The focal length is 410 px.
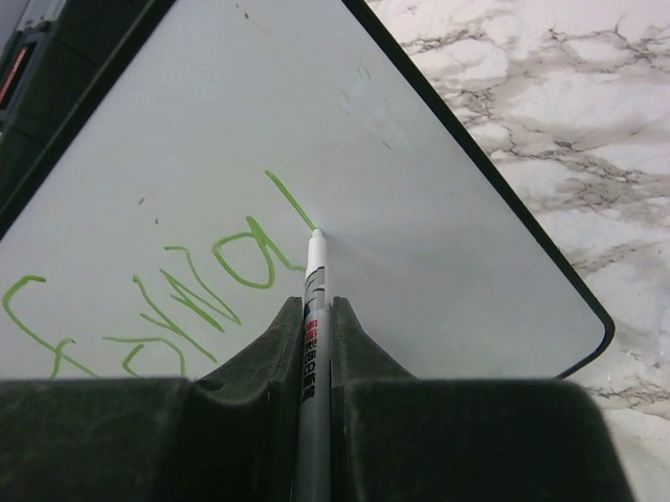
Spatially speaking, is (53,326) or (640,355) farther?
(640,355)

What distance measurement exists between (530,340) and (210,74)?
0.216 metres

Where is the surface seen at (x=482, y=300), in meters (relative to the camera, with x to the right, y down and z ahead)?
(0.076, 0.025, 0.217)

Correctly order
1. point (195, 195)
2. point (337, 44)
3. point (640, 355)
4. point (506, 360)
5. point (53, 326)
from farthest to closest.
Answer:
point (640, 355) > point (506, 360) > point (53, 326) > point (195, 195) > point (337, 44)

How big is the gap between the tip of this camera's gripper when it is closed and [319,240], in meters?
0.038

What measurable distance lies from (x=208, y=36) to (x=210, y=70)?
1.1 cm

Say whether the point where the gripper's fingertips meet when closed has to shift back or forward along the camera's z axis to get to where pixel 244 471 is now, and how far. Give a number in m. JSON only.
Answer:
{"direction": "back", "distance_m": 0.102}

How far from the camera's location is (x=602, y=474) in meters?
0.032

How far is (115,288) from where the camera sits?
0.625ft

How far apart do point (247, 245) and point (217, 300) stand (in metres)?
0.036

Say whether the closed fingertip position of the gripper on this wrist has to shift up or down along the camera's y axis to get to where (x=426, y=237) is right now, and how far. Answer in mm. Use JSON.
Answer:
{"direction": "up", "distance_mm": 27}

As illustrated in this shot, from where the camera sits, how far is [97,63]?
0.508 m

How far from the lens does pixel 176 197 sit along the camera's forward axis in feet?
0.558

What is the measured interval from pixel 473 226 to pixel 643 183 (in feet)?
0.684

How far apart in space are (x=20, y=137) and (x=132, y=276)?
16.20 inches

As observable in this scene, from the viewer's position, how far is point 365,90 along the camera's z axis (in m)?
0.155

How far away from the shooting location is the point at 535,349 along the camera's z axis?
0.245m

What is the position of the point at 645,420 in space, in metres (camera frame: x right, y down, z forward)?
(0.201, 0.110, 0.266)

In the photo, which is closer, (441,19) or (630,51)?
(630,51)

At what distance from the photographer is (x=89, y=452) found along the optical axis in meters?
0.031

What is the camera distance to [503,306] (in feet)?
0.726

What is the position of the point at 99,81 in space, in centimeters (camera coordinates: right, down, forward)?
(-8.5, -6.2, 14.5)

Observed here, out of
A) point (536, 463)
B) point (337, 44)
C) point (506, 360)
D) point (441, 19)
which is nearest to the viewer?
point (536, 463)

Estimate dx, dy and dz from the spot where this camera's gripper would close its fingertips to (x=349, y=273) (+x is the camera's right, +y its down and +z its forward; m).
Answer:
(0.011, -0.010, 0.050)

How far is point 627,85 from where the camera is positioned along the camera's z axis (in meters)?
0.334

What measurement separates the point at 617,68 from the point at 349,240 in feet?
1.033

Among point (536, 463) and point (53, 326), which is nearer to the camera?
point (536, 463)
